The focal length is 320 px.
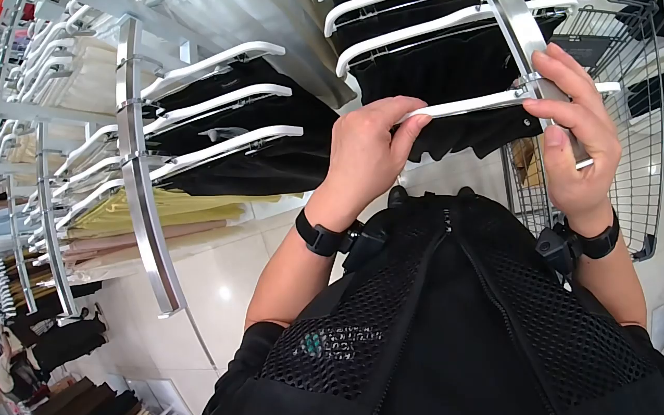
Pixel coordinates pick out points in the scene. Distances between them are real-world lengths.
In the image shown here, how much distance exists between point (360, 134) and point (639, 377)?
1.128 ft

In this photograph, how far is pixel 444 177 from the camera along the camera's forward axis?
55.47 inches

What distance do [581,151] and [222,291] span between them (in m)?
1.882

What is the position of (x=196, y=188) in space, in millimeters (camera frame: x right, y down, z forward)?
(-274, -35, 597)

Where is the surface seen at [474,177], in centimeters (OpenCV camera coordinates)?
(65.5, -14.0, 137.7)

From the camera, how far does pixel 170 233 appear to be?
3.652 feet

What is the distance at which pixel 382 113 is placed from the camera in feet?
1.018

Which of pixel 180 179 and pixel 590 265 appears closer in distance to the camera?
pixel 590 265

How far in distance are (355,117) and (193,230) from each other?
43.18 inches

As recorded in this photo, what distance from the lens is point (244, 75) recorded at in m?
0.480

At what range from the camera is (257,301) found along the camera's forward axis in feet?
1.367

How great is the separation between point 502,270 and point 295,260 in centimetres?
23.3

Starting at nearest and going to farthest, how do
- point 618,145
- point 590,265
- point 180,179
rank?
point 618,145
point 590,265
point 180,179

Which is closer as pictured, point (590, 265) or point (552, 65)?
point (552, 65)

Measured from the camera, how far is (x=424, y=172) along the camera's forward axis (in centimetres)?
140.6

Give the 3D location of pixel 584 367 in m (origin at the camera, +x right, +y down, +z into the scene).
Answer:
(0.174, 0.124, 0.157)

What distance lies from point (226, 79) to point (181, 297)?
0.338m

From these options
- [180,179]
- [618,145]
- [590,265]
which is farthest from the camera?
[180,179]

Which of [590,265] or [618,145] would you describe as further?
[590,265]

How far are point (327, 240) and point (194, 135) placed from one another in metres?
0.352

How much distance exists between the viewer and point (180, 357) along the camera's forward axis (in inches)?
74.63

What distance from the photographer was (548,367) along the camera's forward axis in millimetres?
168

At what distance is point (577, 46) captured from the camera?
2.015 ft
